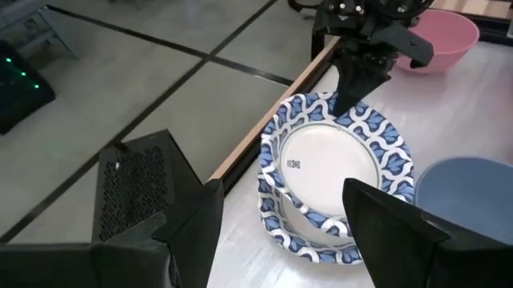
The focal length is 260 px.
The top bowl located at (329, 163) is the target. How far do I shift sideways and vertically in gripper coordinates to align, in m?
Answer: Right: 0.087 m, down: 0.092 m
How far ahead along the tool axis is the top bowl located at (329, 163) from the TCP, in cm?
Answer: 23.5 cm
